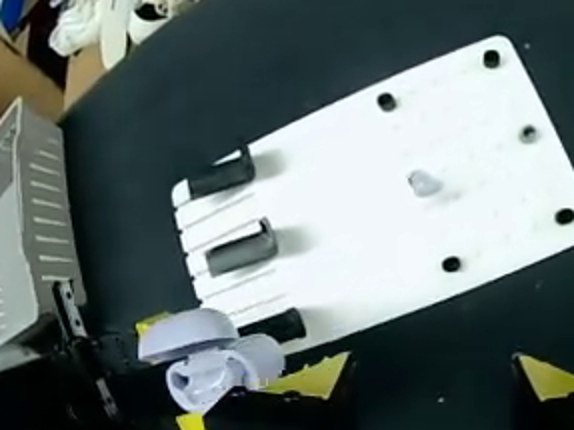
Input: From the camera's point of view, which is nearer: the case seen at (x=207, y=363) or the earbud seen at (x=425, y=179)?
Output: case
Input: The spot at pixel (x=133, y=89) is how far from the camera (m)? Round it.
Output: 0.42
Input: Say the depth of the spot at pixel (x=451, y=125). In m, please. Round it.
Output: 0.27
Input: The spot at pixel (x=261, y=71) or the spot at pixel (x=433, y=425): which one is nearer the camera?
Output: spot at pixel (x=433, y=425)
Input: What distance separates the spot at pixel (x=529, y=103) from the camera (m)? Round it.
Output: 0.24
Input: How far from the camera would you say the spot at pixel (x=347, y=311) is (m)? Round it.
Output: 0.29
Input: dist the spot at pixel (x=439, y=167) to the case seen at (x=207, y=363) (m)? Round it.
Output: 0.19
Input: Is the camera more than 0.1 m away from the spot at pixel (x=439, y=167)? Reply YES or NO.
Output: YES
